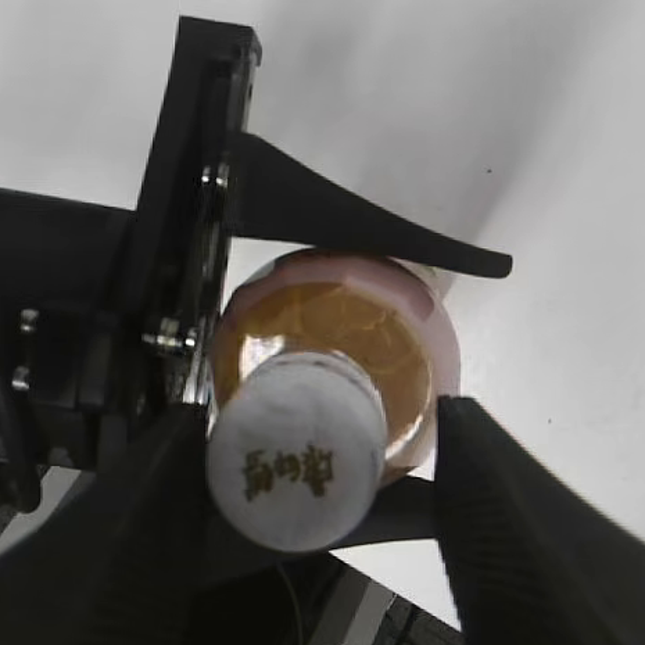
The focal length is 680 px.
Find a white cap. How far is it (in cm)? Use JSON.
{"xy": [300, 437], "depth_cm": 10.7}
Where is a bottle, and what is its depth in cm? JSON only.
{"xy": [303, 470], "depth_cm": 10.8}
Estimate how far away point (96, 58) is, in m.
0.324
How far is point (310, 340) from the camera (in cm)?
14.6
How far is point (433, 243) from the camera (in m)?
0.159
